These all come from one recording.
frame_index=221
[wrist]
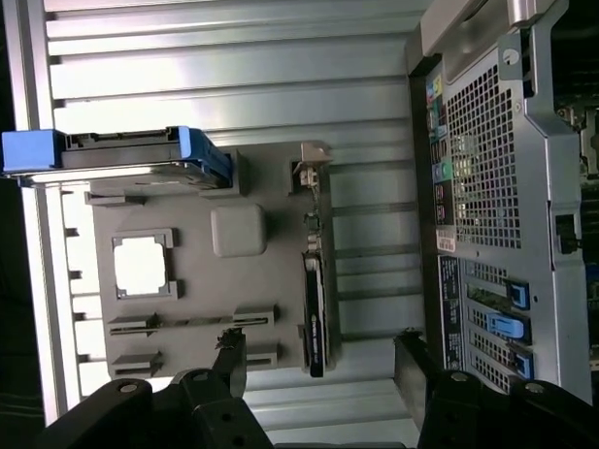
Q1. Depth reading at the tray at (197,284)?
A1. approximately 0.349m

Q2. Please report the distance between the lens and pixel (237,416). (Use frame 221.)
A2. approximately 0.082m

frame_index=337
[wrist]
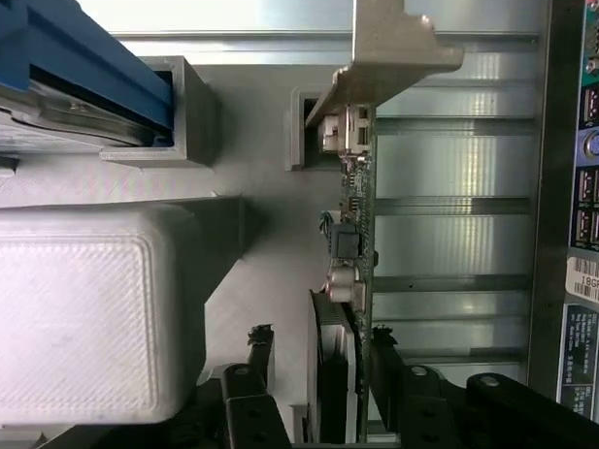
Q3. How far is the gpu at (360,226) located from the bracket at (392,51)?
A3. approximately 0.061m

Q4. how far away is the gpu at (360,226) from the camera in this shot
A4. approximately 0.117m

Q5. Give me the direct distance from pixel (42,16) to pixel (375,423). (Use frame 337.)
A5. approximately 0.215m

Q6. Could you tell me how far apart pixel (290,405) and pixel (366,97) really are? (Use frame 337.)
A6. approximately 0.163m

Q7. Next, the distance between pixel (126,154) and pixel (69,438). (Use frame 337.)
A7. approximately 0.098m

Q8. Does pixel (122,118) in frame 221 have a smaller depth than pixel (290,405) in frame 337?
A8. no

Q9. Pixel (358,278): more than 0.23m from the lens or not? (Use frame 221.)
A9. yes

